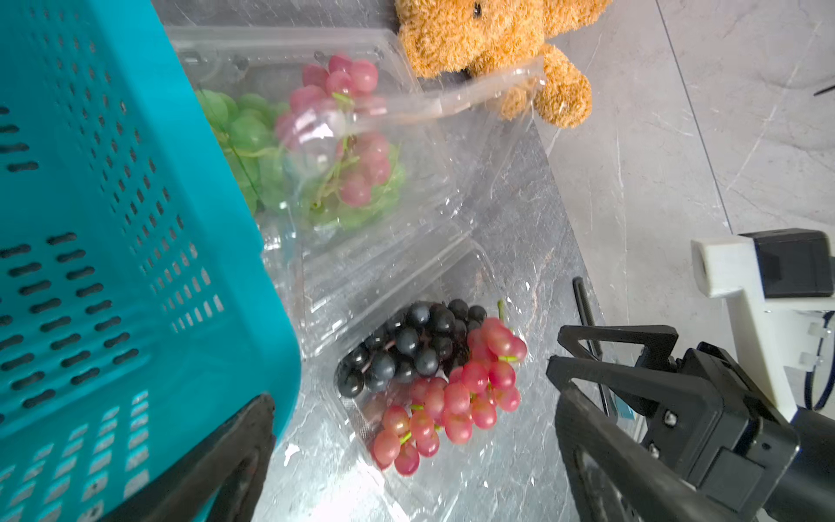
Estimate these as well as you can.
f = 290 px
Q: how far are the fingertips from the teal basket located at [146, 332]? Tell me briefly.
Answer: From the end effector fingertips to the teal basket located at [146, 332] it is 151 millimetres.
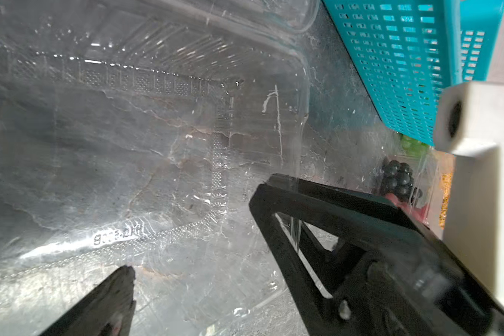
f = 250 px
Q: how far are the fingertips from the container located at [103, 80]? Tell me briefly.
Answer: From the end effector fingertips to the container located at [103, 80] it is 108 millimetres.
